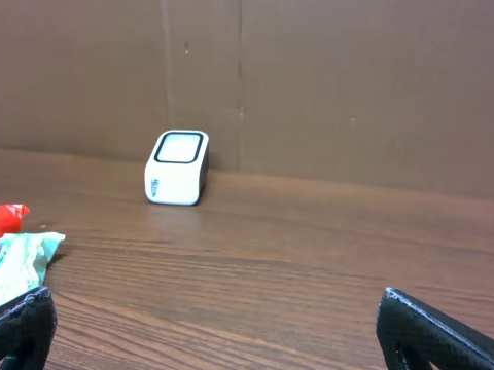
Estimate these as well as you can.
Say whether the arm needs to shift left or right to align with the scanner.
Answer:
Left.
